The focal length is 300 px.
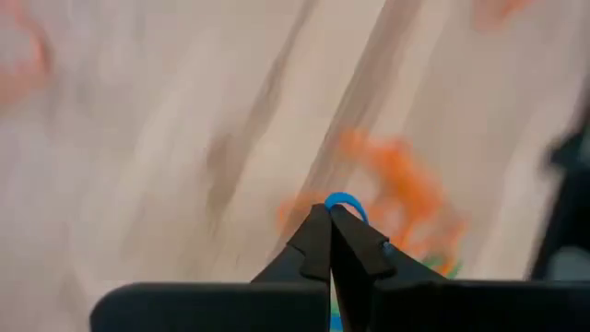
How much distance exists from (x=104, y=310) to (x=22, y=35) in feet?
0.593

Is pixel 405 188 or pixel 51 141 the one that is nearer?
pixel 51 141

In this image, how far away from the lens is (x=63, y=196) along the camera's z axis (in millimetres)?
150

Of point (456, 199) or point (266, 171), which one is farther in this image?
point (456, 199)

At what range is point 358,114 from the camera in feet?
0.626

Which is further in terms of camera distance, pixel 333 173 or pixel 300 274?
pixel 333 173

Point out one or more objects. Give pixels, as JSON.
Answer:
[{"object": "blue rubber band", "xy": [344, 199]}]

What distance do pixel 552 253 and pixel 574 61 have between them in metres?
0.153

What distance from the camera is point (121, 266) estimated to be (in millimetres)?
156

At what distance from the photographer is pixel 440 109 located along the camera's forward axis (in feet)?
0.674

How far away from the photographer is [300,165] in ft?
0.593

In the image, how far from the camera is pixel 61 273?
0.149m

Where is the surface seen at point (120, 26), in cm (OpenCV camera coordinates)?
(-9.5, -7.7, 15.9)

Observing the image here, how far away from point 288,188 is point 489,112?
0.524 ft

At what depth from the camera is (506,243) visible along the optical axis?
0.707 ft

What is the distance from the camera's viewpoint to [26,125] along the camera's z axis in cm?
14.8

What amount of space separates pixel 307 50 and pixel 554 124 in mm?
203

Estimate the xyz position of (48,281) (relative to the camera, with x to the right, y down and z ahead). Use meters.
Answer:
(-0.125, 0.057, 0.148)
